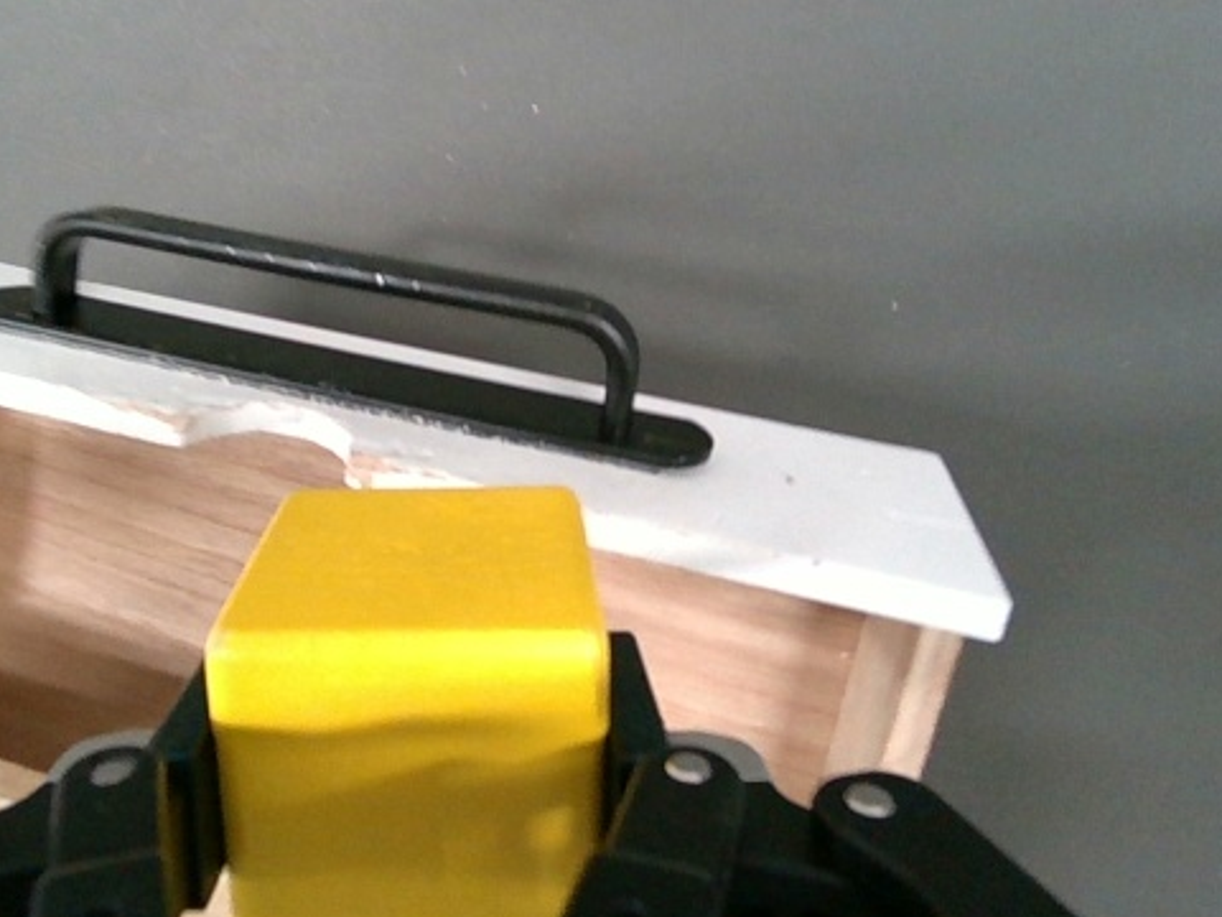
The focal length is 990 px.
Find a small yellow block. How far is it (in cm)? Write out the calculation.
Location: (406, 714)
Endpoints: (210, 722), (609, 722)
Span in the image = 609 - 210 = 399 px
Physical span ≈ 5.0 cm
Distance from the camera = focal length · physical span / span in the image = 990 · 5.0 / 399 = 12.4 cm
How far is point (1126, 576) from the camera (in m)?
0.370
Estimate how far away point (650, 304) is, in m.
0.379
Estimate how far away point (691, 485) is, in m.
0.225
